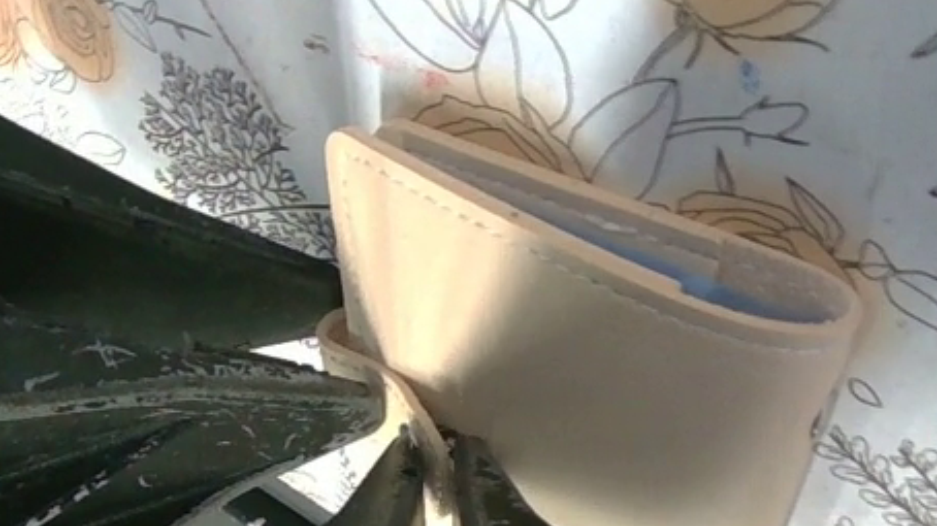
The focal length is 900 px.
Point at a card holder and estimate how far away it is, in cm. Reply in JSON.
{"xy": [601, 335], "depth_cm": 11.6}
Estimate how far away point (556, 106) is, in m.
0.120
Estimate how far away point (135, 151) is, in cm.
19.6
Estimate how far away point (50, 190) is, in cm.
13.2
